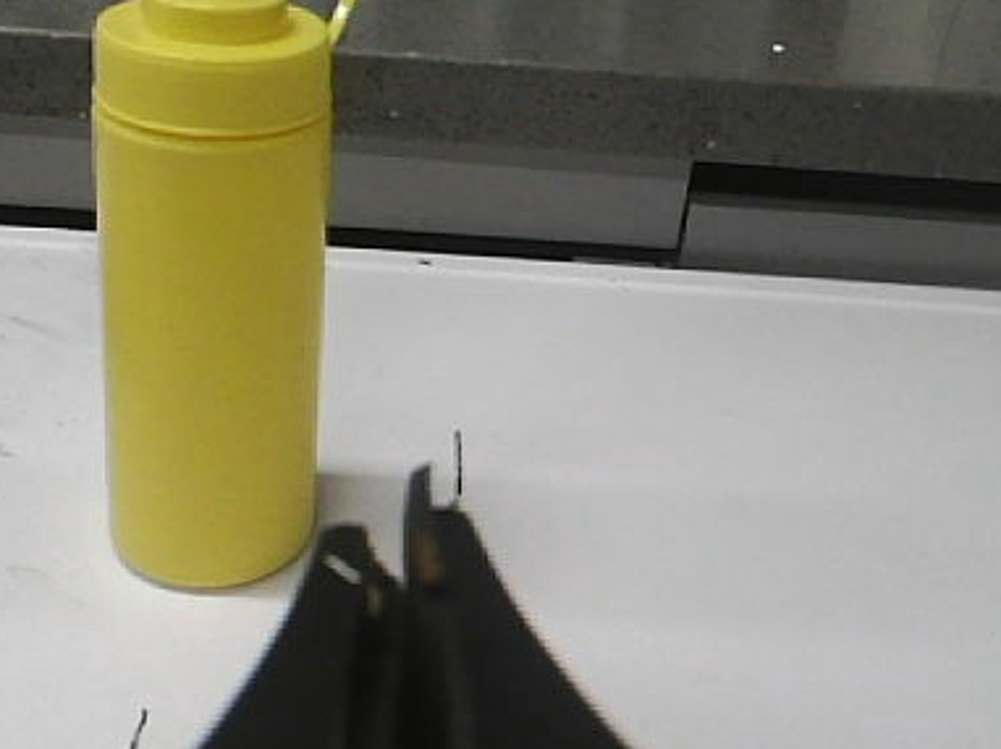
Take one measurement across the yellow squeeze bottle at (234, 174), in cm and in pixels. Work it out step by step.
Real span ≈ 6.0 cm
Endpoints: (97, 158), (326, 185)
Span in the image = √((326 − 97)² + (185 − 158)²) = 231 px
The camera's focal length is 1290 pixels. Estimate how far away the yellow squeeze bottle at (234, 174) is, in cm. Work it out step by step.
Depth = focal length × real span ÷ span in the image = 1290 × 6.0 ÷ 231 = 33.5 cm
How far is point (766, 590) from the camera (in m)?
0.396
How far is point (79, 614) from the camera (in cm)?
37.1
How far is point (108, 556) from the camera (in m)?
0.396
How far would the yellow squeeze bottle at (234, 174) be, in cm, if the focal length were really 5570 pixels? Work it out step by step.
Depth = focal length × real span ÷ span in the image = 5570 × 6.0 ÷ 231 = 144.7 cm
